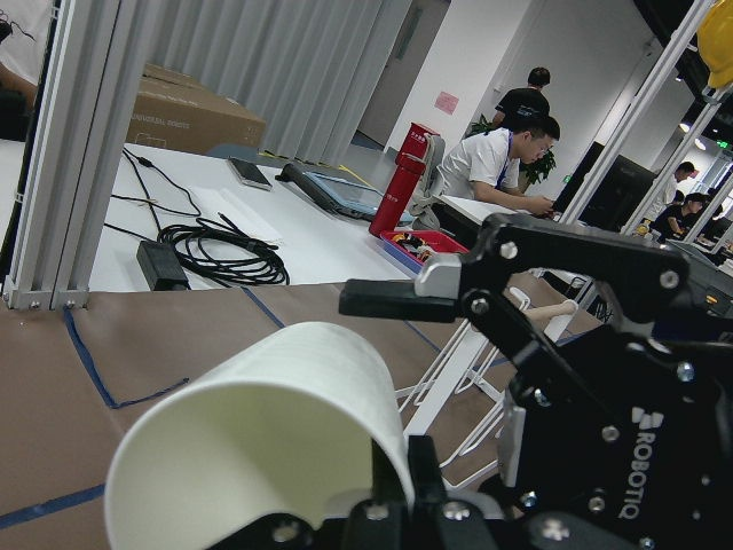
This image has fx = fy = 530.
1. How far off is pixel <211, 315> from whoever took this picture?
62.5 cm.
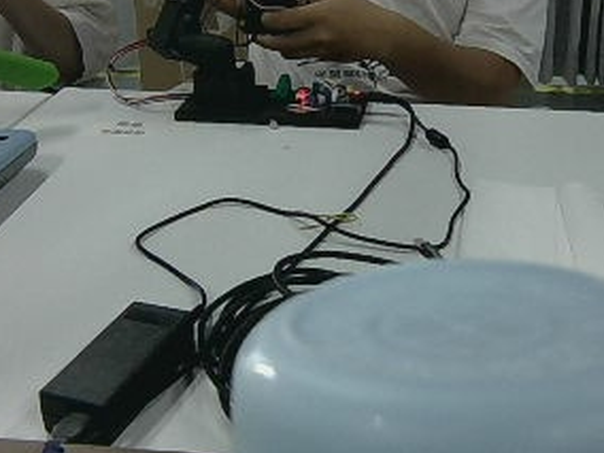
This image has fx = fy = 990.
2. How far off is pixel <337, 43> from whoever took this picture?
119.4 cm.
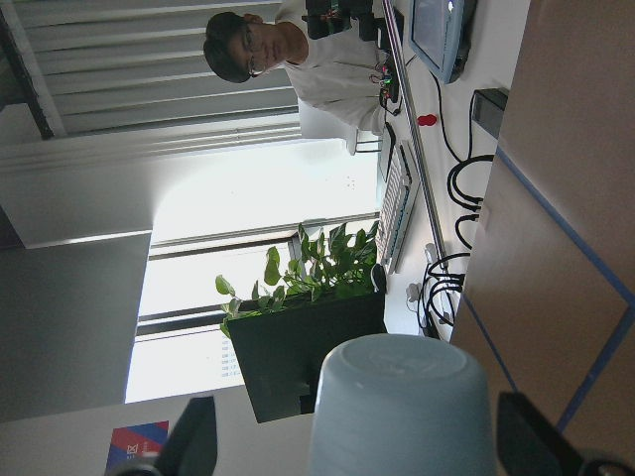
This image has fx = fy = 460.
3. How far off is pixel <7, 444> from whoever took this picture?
238.6 cm.
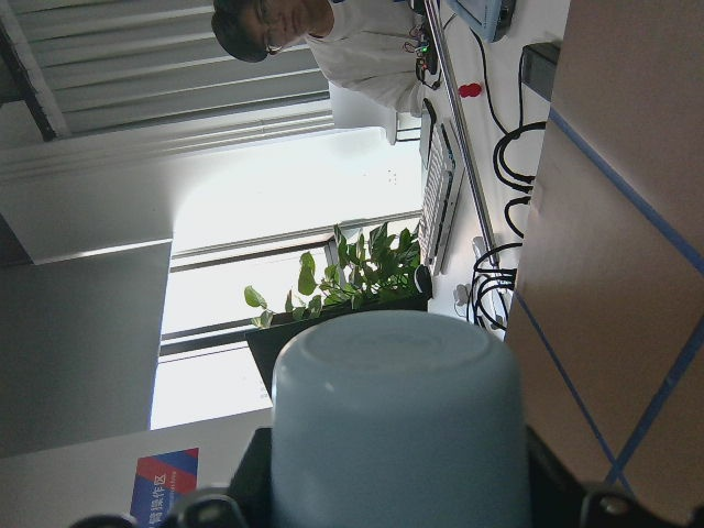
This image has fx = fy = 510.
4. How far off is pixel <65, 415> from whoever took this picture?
274.8 cm.
